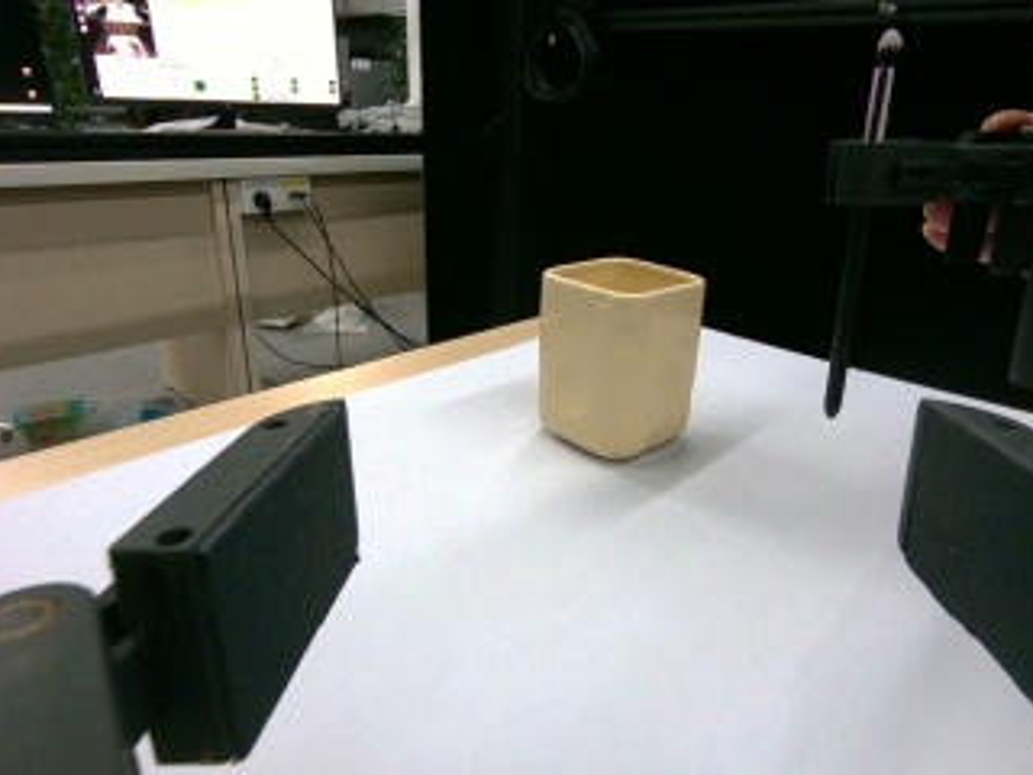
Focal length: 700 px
(1) Please tell me the depth of the cream square cup as seen from the camera. I need it in inches.
Solution: 15.8 inches
(2) The cream square cup: how wide in inches?
Solution: 3.8 inches
